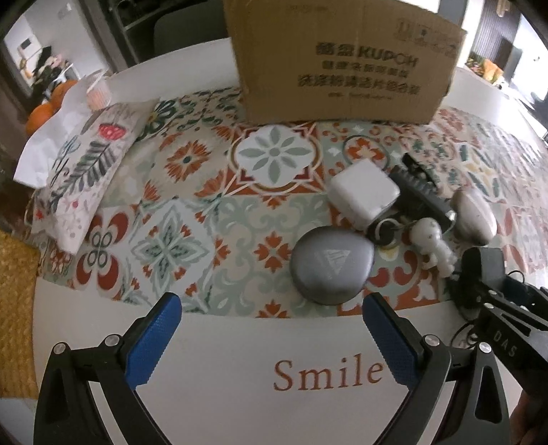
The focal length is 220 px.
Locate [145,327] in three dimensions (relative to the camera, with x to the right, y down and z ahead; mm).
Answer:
(-55, 44, 74)

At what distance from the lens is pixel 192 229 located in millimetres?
181

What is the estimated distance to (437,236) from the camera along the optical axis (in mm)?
135

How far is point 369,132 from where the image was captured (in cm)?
21.6

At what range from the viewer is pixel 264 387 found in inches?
4.93

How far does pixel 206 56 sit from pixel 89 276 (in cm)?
44.3

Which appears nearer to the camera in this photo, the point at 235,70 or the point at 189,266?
the point at 189,266

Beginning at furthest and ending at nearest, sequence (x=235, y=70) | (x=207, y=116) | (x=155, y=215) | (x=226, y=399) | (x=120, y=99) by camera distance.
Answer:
(x=120, y=99)
(x=235, y=70)
(x=207, y=116)
(x=155, y=215)
(x=226, y=399)

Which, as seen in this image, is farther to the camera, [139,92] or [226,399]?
[139,92]

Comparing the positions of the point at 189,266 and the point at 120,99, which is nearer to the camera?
the point at 189,266

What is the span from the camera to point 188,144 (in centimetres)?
22.6

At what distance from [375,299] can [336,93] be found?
18.8 centimetres

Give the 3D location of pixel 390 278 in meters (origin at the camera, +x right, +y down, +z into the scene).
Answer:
(0.091, 0.043, 0.151)

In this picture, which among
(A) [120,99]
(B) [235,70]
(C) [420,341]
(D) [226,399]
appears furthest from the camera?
(A) [120,99]

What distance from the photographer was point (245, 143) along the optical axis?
0.709 ft

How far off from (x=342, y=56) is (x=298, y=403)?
11.00 inches

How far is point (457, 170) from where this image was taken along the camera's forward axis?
19.1cm

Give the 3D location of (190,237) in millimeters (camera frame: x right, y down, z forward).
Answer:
(-71, 13, 178)

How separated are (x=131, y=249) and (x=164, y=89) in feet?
0.956

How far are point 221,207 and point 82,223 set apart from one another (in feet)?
0.512

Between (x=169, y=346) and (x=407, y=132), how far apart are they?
329 millimetres

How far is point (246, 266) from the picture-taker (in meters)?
0.164

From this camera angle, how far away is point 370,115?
8.30 inches
